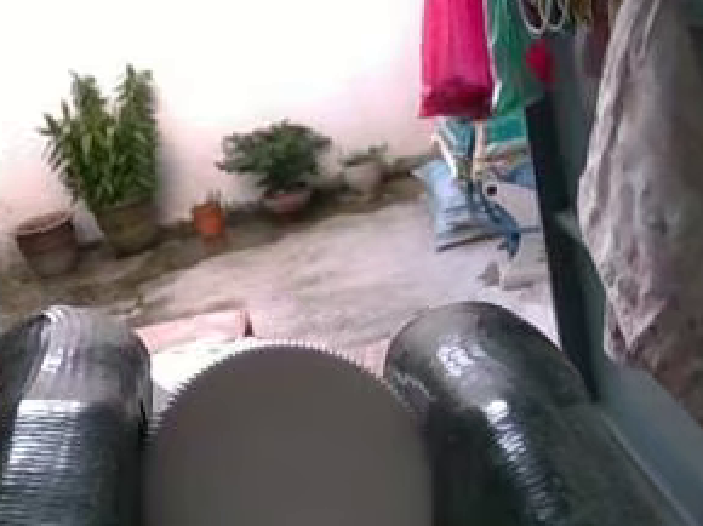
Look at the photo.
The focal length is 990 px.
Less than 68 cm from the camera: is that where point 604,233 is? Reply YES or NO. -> NO
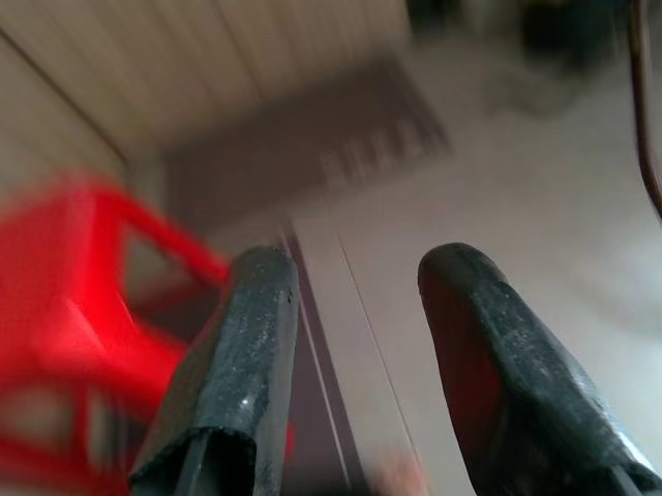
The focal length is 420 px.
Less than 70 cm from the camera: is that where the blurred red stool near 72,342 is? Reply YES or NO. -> YES
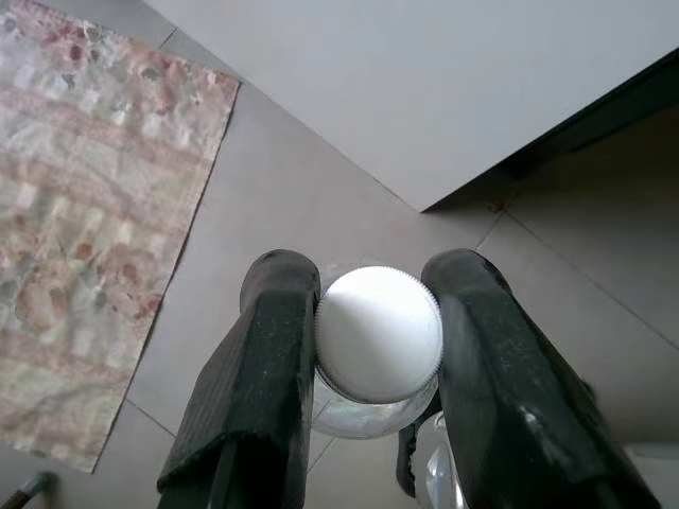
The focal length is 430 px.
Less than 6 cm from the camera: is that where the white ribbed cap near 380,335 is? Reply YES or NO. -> NO
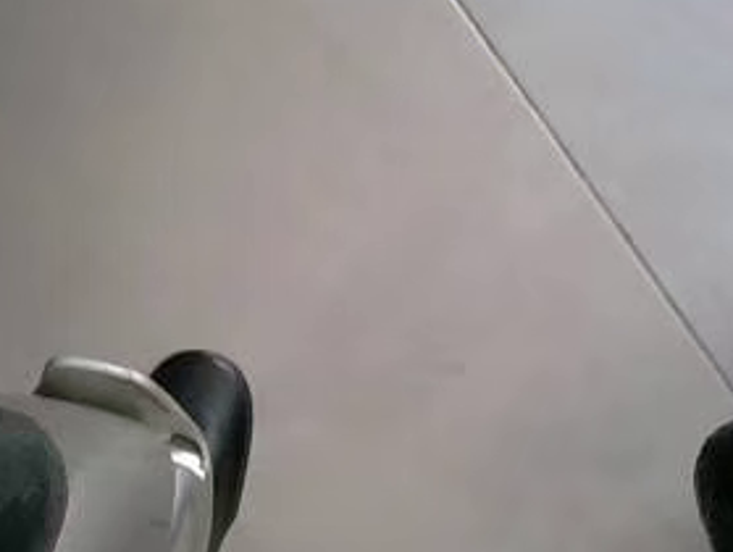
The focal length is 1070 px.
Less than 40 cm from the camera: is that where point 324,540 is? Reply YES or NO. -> NO
